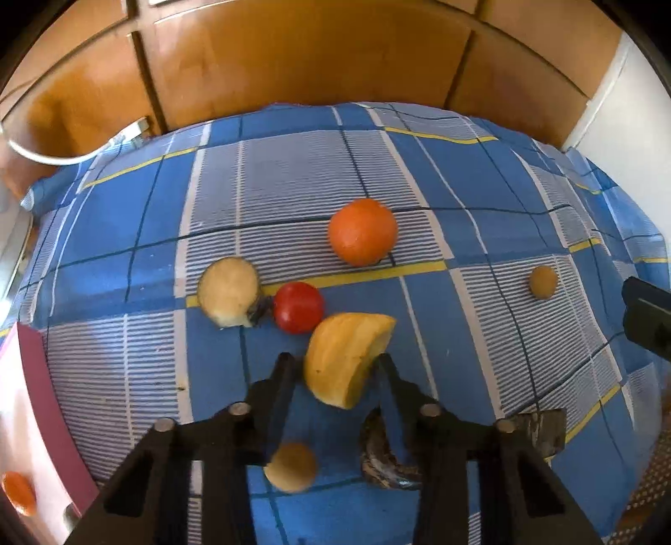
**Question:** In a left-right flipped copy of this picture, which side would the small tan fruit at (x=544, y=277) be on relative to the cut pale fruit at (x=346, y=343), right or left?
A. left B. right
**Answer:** A

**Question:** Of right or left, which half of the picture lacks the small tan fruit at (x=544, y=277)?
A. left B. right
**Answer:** A

